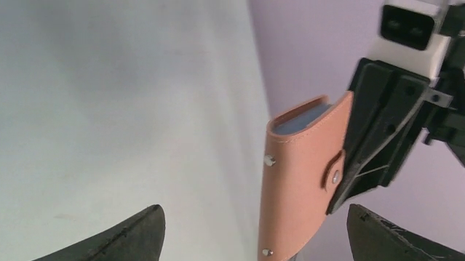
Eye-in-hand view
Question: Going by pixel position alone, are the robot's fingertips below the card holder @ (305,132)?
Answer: yes

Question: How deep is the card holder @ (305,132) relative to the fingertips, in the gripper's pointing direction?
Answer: 38 millimetres

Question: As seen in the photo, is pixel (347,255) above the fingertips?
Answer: no

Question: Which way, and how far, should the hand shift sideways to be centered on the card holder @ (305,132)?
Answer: right: 26 millimetres

